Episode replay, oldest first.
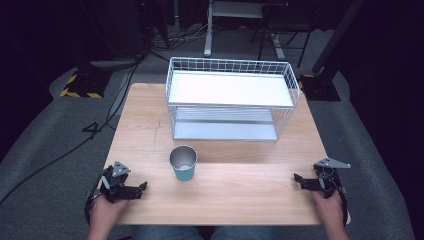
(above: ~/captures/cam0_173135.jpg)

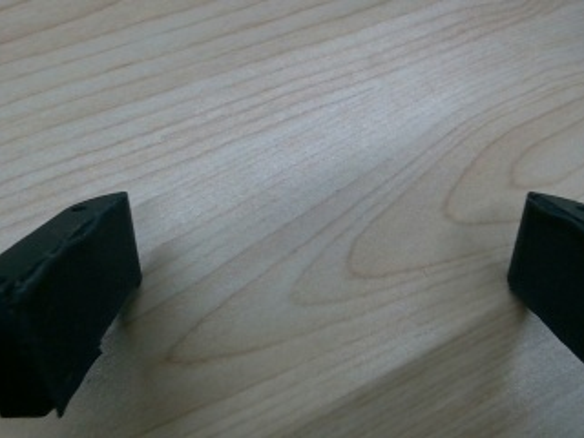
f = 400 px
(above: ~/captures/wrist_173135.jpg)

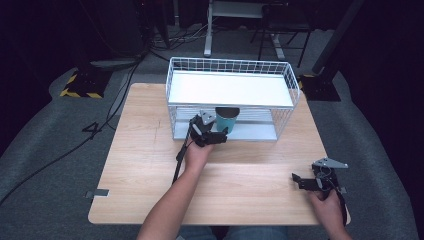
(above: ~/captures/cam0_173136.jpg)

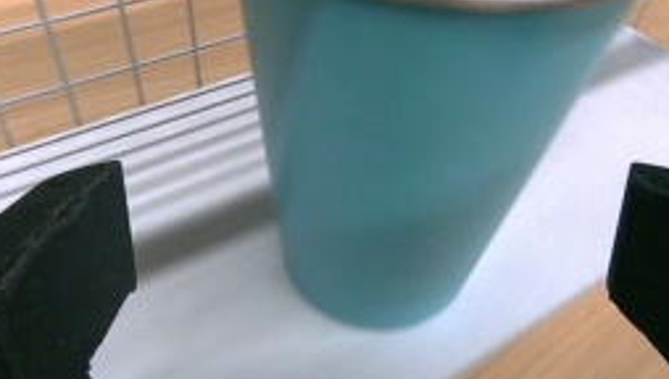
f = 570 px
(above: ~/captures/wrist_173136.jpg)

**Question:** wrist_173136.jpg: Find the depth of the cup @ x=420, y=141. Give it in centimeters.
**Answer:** around 10.6 cm

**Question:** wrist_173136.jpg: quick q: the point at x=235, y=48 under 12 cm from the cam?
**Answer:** no

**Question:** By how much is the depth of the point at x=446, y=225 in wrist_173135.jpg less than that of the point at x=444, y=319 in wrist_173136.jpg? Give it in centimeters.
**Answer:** 6.4 cm

